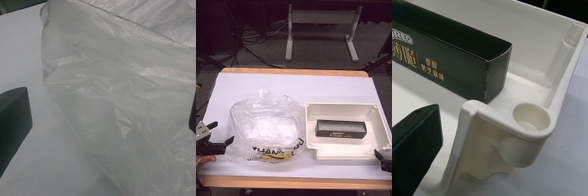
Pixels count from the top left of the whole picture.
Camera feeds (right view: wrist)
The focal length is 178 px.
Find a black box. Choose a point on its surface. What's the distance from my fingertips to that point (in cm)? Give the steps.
Where the fingertips would meet: pixel (521, 108), depth ≈ 11.2 cm
Black box: pixel (432, 52), depth ≈ 17.0 cm
Ahead = object depth - fingertip depth = 17.0 - 11.2 = 5.8 cm
Right of the fingertips ≈ -8.0 cm
Down from the fingertips ≈ -5.0 cm
Total distance = sqrt(ahead^2 + right^2 + down^2) = sqrt(5.8^2 + (-8.0)^2 + (-5.0)^2) = 11.1 cm
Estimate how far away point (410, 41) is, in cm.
17.7
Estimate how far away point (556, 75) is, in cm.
23.0
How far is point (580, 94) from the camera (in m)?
0.240
